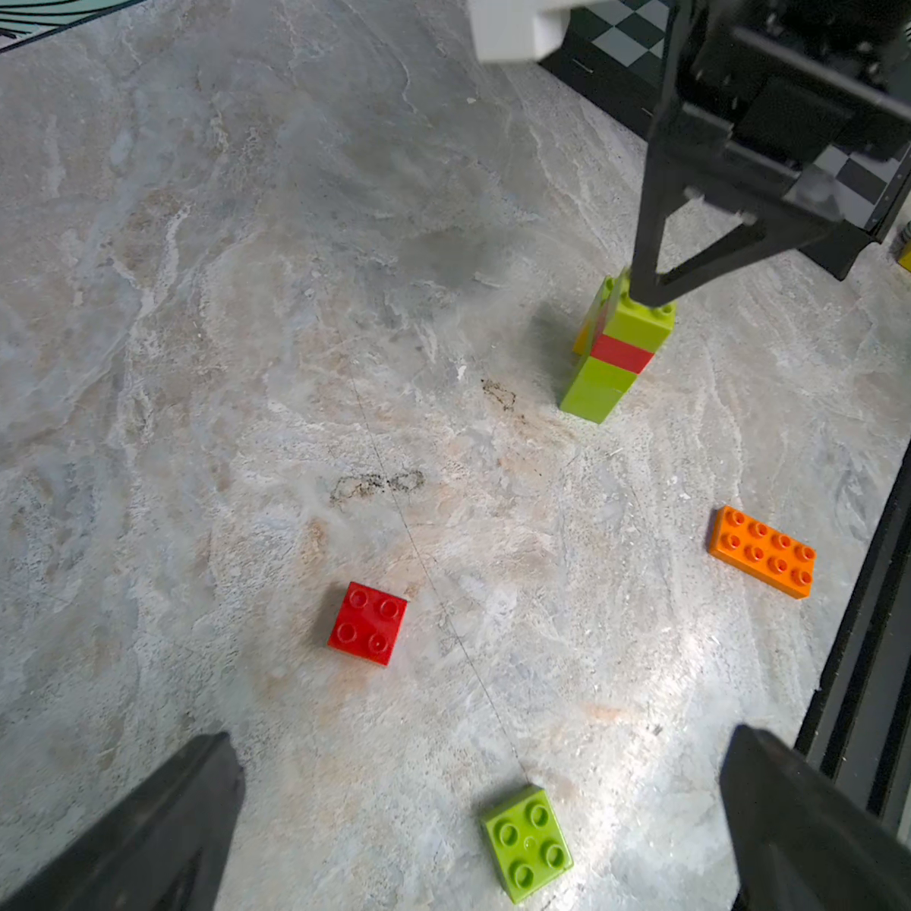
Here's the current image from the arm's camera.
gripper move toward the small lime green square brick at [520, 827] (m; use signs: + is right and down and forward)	[0.020, 0.165, 0.081]
